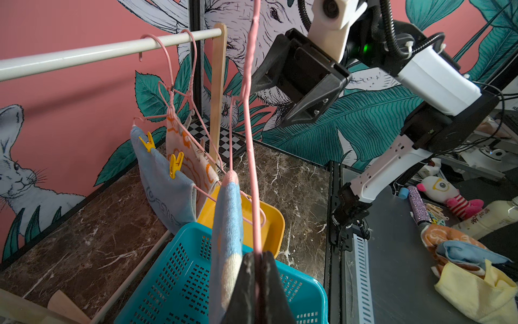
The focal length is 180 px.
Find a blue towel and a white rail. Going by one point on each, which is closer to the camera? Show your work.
Blue towel: pixel (170, 193), depth ~ 41.3 cm
White rail: pixel (56, 57), depth ~ 17.0 cm
Compare the depths: 17.0 < 41.3
Answer: white rail
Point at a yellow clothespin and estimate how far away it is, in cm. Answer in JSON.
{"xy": [150, 145], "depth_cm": 41.0}
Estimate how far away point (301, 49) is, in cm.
22.2
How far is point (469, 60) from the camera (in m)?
0.56
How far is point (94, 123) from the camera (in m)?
0.53
